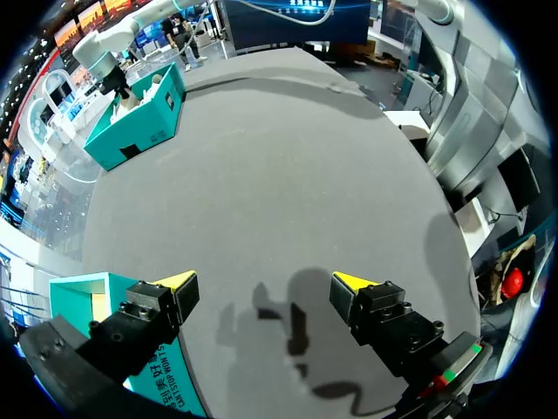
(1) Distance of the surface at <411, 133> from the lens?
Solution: 67.4 cm.
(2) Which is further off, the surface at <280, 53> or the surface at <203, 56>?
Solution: The surface at <203, 56>.
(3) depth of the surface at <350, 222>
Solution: 29.5 cm.
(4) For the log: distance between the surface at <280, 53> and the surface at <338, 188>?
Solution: 83.9 cm.
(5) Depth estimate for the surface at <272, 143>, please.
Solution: 39.0 cm.
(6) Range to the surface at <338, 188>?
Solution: 32.6 cm.
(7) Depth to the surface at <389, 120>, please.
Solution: 40.8 cm.
